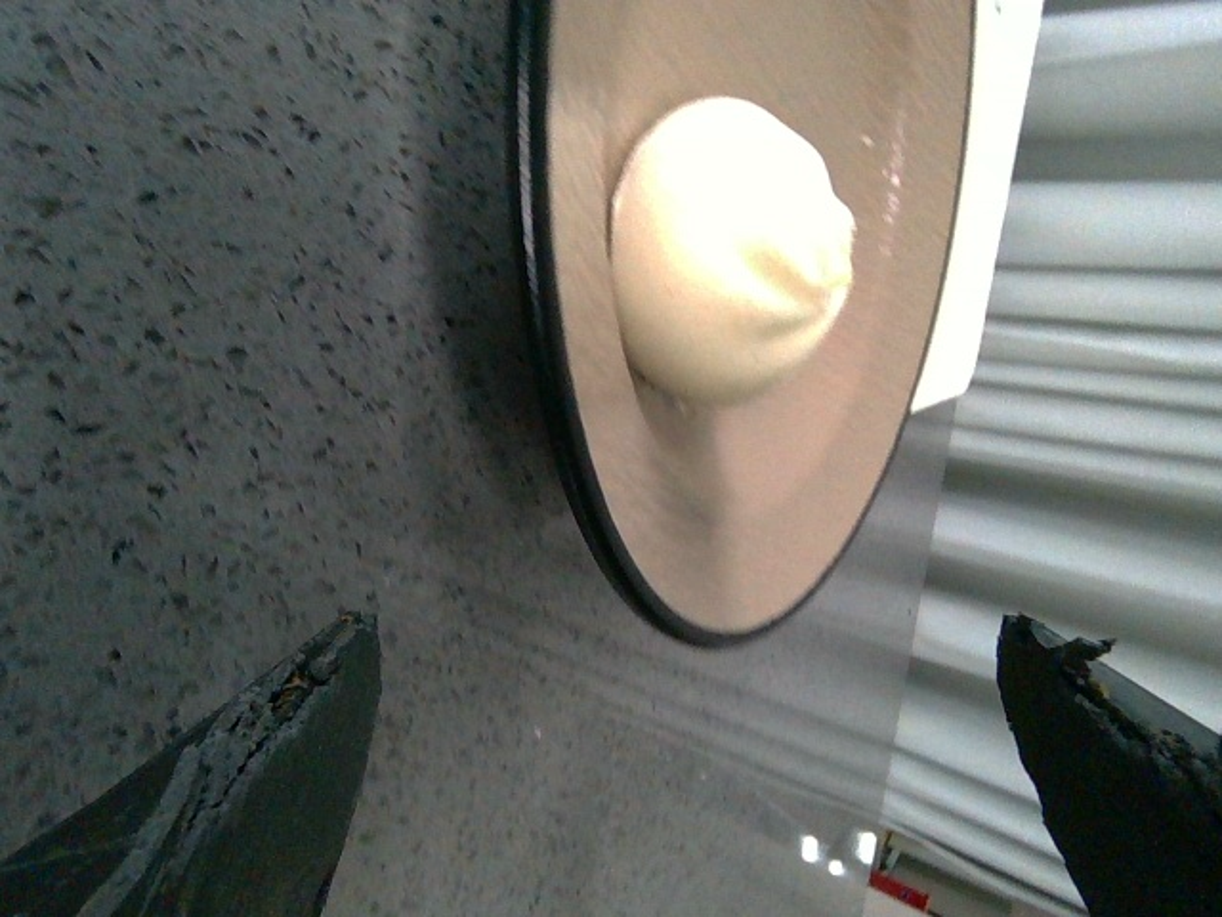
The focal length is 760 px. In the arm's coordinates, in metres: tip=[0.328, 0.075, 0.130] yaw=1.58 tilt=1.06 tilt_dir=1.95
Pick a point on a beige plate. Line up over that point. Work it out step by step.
Beige plate: pixel (718, 514)
Where the gripper would land: (327, 548)
Error right in the image ≈ 0.075 m
Error up in the image ≈ -0.005 m (as if seen from straight overhead; perspective puts the point's pixel above the landing spot)
Image right, in the arm's axes = (cos(yaw), sin(yaw)) = (cos(1.58), sin(1.58)) = (-0.009, 1.000)
Image up, in the arm's axes = (-sin(yaw), cos(yaw)) = (-1.000, -0.009)
Move = error right × image right + error up × image up = 0.075 × (-0.009, 1.000) + (-0.005) × (-1.000, -0.009) = (0.004, 0.075) m
New position = tip + move = (0.328, 0.075) + (0.004, 0.075) = (0.332, 0.150) m
Distance to move = √(0.004² + 0.075²) = 0.075 m
Already lined up (within 0.02 m)? 0.075 ≥ 0.02, so no
